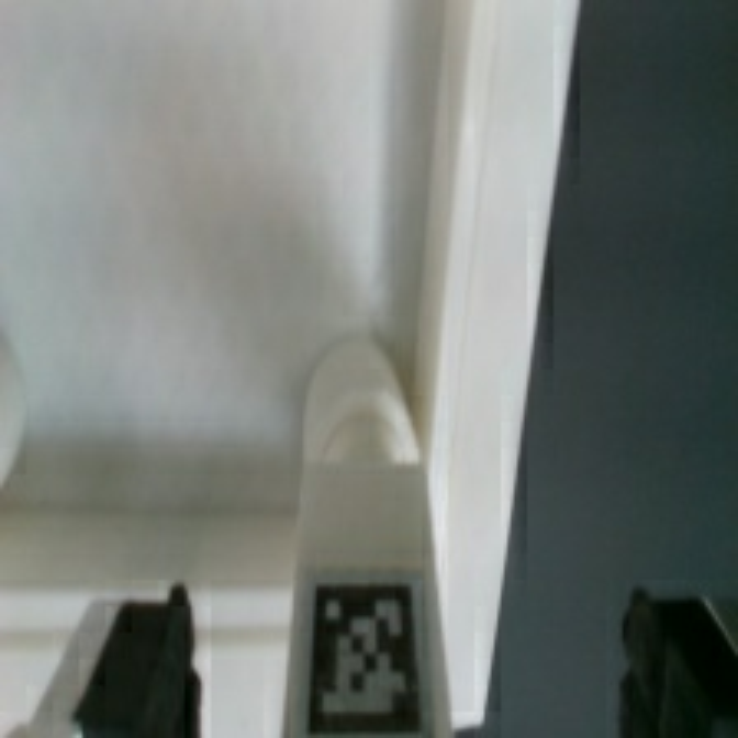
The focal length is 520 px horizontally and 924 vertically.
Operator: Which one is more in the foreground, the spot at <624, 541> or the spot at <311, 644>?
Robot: The spot at <311, 644>.
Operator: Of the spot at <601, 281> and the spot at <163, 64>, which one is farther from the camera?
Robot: The farther one is the spot at <601, 281>.
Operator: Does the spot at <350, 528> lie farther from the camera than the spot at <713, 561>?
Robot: No.
